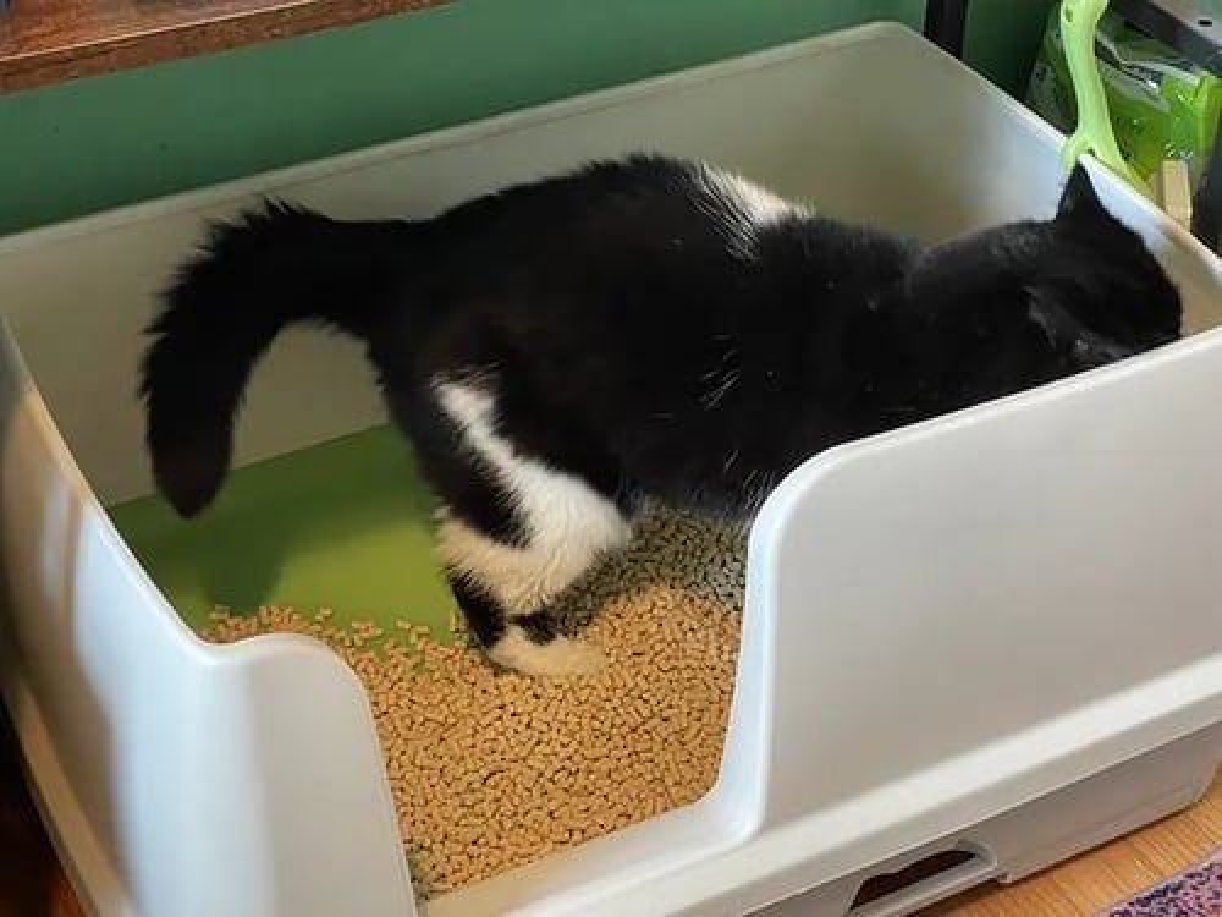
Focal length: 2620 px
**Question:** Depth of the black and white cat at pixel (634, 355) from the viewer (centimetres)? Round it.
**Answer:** Roughly 120 cm.

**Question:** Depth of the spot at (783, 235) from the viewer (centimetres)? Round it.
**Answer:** Roughly 124 cm.

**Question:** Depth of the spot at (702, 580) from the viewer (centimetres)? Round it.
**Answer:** Roughly 139 cm.

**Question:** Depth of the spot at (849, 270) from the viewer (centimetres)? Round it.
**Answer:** Roughly 122 cm.

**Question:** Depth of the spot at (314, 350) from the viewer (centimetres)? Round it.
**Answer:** Roughly 141 cm.

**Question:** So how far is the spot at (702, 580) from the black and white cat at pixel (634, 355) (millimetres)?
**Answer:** Somewhere around 226 mm.

